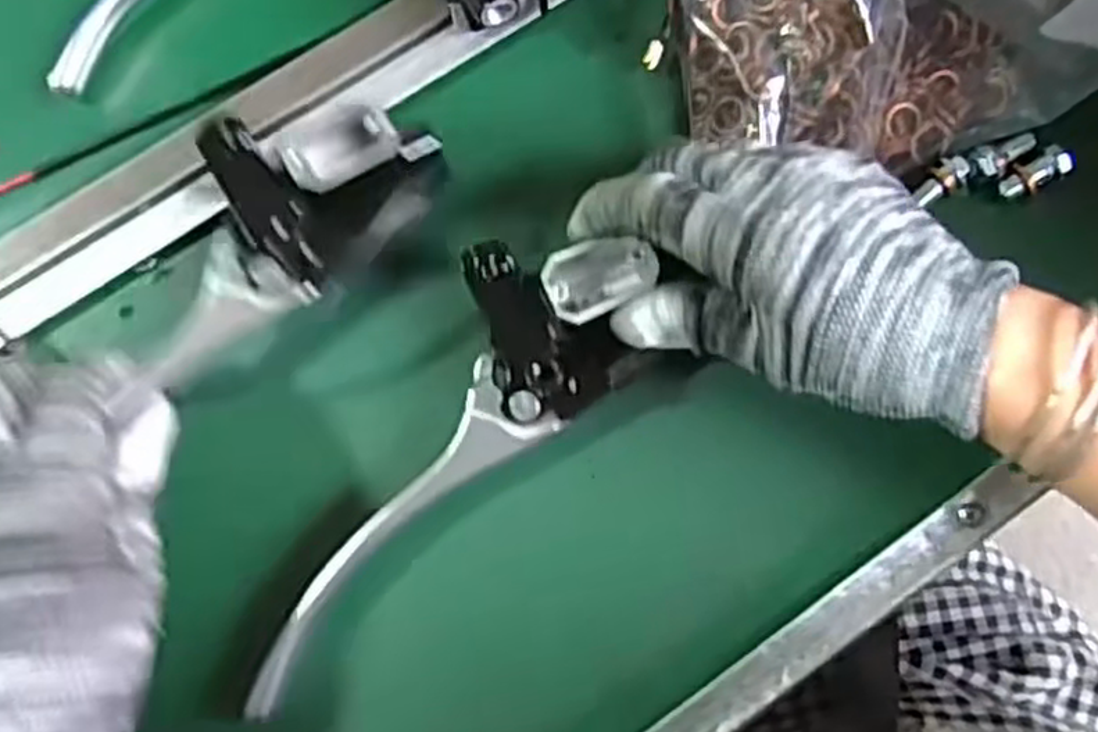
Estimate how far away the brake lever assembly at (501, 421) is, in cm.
34.6
